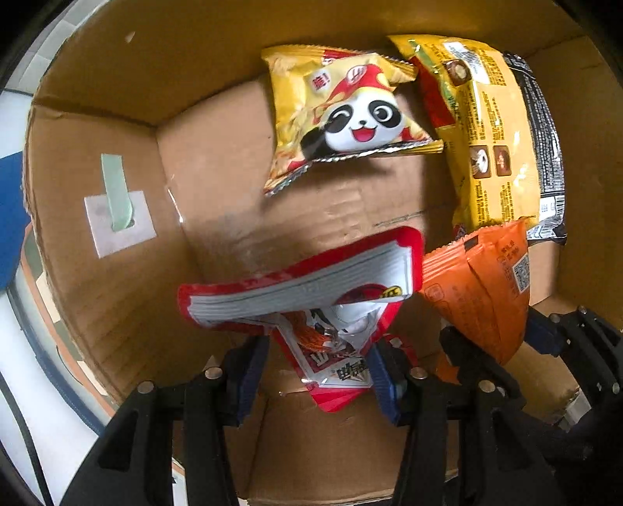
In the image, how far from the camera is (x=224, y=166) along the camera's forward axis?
12.8 centimetres

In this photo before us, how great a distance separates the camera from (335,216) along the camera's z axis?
0.455ft

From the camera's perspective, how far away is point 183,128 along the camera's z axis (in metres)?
0.12

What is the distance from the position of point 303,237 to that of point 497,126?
12.9cm

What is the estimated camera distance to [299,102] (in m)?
0.09

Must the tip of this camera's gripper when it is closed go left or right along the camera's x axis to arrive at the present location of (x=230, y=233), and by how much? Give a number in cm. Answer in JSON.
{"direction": "left", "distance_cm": 5.1}

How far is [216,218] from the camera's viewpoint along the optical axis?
13.9 centimetres

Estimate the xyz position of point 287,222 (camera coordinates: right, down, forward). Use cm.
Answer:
(-1.5, -2.4, 14.0)

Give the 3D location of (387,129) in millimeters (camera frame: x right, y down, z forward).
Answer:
(27, -50, 76)

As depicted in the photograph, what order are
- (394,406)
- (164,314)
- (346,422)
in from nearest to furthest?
(394,406)
(164,314)
(346,422)

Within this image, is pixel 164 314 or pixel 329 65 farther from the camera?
pixel 164 314

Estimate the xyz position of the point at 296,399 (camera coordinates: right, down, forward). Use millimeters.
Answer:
(-14, 114, 179)

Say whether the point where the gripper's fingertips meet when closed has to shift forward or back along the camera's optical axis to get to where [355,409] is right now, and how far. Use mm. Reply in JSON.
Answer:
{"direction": "forward", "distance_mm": 21}

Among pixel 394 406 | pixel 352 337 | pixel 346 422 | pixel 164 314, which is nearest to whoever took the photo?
pixel 394 406

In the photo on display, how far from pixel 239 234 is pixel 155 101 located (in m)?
0.10

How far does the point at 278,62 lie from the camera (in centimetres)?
8.2

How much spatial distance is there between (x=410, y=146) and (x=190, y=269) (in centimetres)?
14.8

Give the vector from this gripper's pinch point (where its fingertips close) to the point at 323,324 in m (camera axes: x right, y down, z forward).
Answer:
(0.004, -0.012, -0.044)

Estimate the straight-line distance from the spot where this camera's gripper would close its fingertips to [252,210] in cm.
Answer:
7.6

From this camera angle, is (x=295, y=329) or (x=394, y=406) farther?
(x=295, y=329)

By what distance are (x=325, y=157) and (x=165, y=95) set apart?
105mm

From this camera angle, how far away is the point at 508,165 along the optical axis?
85 mm

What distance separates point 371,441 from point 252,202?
170 millimetres

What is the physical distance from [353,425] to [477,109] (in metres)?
0.21

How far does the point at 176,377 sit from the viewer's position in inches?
4.30

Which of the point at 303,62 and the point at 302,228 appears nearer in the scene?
the point at 303,62

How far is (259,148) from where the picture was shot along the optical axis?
0.12 metres
